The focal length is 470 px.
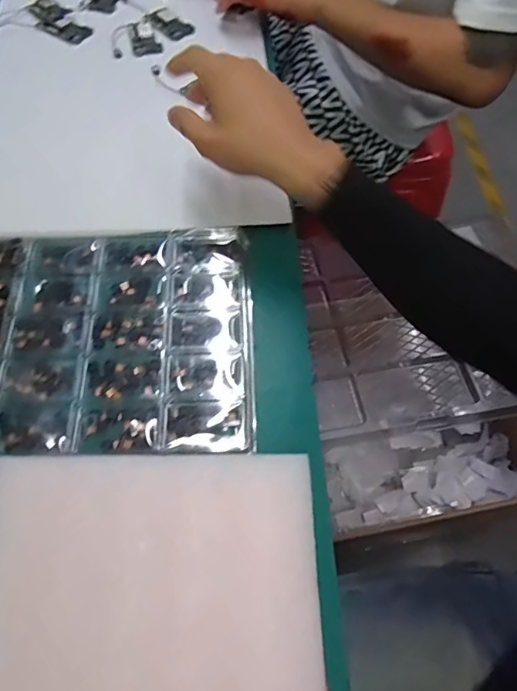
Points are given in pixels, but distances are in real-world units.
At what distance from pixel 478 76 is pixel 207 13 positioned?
371 millimetres

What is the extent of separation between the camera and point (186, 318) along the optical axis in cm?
40.4

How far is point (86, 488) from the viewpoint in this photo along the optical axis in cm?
31.9

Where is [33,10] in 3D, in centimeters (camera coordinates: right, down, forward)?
(-30.3, -45.0, 62.8)

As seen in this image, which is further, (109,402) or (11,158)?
(11,158)

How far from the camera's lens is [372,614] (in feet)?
1.287

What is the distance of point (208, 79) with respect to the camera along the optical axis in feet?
1.203

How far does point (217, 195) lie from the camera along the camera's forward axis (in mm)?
482

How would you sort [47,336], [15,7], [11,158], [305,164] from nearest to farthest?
[305,164] → [47,336] → [11,158] → [15,7]

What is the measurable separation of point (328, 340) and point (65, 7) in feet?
2.014

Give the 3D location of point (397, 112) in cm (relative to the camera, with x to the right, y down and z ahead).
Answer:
(23.8, -39.8, 79.8)

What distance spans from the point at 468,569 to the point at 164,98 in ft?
2.015

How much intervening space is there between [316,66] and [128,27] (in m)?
0.338

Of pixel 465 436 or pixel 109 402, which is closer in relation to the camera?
pixel 109 402

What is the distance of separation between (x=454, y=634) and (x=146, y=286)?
0.396 metres

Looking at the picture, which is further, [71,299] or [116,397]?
[71,299]

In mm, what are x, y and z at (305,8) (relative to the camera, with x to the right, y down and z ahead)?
(59, -426, 591)

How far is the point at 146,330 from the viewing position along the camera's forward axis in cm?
39.8

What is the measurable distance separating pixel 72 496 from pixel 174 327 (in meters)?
0.154

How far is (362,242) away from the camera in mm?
381

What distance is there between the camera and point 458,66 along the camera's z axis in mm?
563

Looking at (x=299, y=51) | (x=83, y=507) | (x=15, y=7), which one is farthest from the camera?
(x=299, y=51)

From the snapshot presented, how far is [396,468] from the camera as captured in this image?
881 mm
